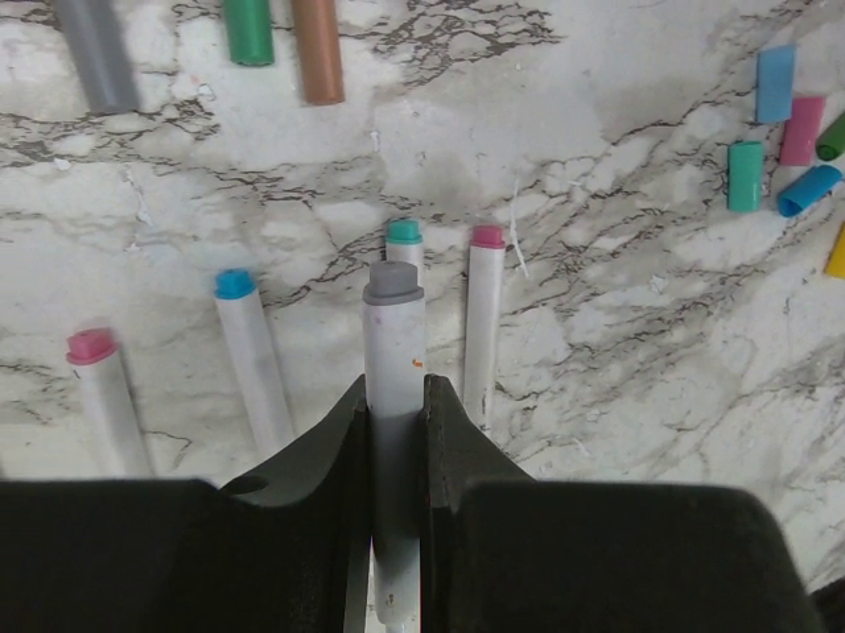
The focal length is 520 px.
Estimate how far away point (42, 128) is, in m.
0.14
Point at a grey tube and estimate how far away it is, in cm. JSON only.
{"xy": [97, 54], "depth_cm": 12.9}
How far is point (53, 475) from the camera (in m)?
0.16
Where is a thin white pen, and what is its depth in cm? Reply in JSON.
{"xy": [394, 348], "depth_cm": 10.4}
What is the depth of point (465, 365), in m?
0.21
